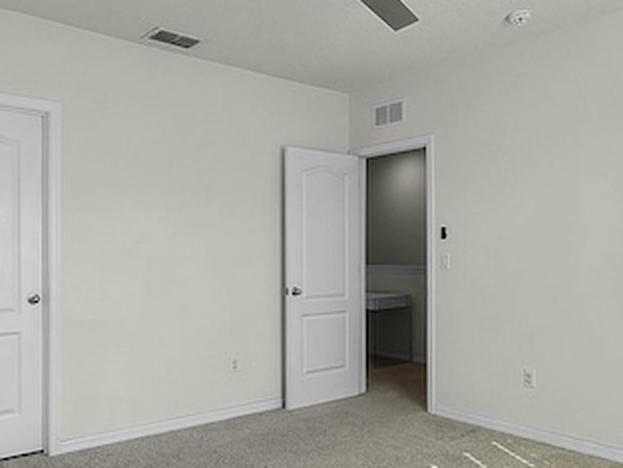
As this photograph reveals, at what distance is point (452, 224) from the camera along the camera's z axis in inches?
177

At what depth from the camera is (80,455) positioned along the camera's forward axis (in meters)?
3.69

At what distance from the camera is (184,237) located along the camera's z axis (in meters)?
4.34

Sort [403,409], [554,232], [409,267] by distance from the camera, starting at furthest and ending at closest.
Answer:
[409,267] → [403,409] → [554,232]

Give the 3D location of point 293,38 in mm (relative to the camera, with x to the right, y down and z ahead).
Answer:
(-119, -1266, 3985)

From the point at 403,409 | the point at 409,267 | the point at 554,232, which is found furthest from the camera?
the point at 409,267

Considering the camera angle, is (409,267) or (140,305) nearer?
(140,305)

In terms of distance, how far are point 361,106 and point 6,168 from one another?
9.31 feet

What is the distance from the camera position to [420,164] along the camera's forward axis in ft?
22.1

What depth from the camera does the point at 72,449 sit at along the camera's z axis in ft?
12.3

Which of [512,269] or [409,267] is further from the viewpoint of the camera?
[409,267]

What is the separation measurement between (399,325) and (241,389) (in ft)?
9.08

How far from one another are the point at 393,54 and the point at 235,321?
7.39ft

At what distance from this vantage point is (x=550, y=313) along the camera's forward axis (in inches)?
154

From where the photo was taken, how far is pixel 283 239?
16.0 ft

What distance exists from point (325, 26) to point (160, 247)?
1.83 m

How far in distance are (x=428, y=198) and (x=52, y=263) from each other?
2.67 m

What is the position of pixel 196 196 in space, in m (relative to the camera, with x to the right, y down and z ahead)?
(-0.83, -0.27, 4.41)

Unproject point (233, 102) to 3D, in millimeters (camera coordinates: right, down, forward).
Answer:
(-589, -991, 4623)

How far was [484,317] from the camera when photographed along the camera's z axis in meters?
4.27

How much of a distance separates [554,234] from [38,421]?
3.39 m

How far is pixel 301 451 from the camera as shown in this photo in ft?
12.3
